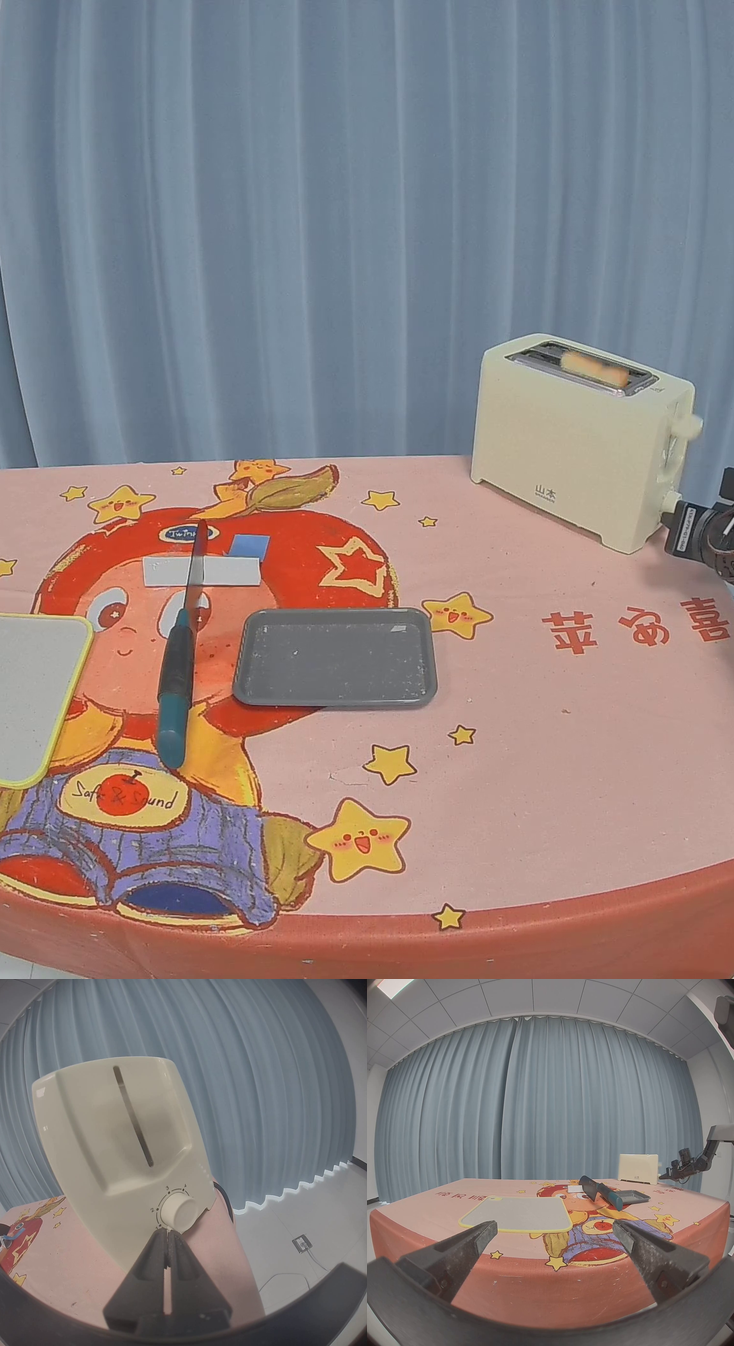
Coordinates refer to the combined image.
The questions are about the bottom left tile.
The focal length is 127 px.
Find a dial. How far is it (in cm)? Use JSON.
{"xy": [180, 1211], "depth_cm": 8.8}
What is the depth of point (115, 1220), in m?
0.07
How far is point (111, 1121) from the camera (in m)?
0.07
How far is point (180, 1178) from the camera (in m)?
0.10
